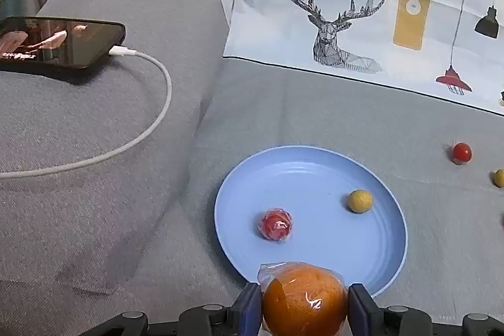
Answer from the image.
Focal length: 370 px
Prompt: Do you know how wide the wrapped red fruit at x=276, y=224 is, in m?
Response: approximately 0.032 metres

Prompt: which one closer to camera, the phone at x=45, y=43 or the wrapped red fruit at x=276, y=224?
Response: the phone

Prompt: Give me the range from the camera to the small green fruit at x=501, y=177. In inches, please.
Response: approximately 19.5 inches

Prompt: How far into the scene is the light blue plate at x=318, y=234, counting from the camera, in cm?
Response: approximately 38.2 centimetres

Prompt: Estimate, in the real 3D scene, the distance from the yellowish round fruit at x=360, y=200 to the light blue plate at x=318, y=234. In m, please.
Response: approximately 0.061 metres

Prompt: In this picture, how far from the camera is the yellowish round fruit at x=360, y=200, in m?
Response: approximately 0.400 metres

